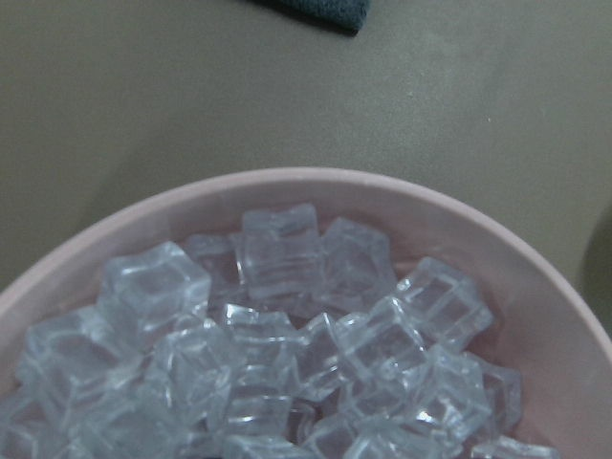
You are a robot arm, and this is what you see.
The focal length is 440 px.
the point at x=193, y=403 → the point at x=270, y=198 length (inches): 3.1
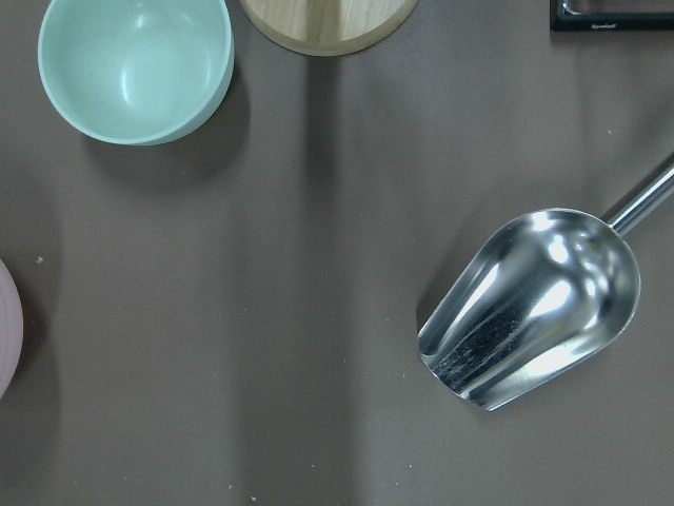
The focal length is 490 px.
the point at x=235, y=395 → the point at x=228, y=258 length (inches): 4.0
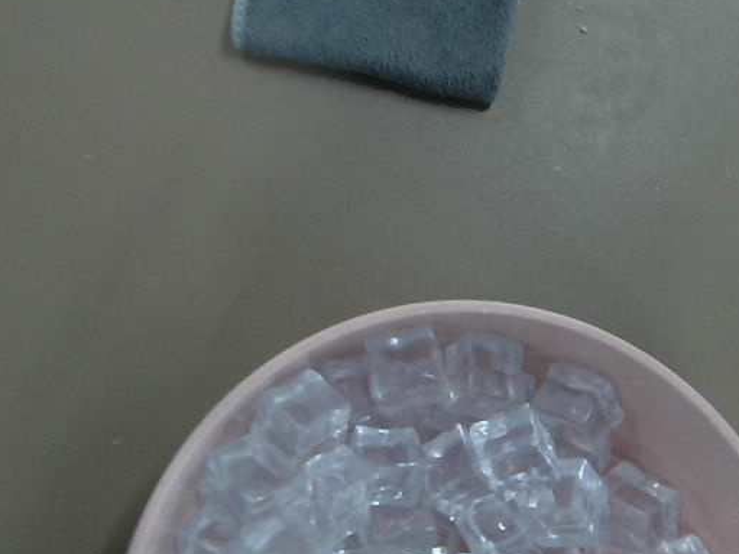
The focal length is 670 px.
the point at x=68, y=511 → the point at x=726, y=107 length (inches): 13.5
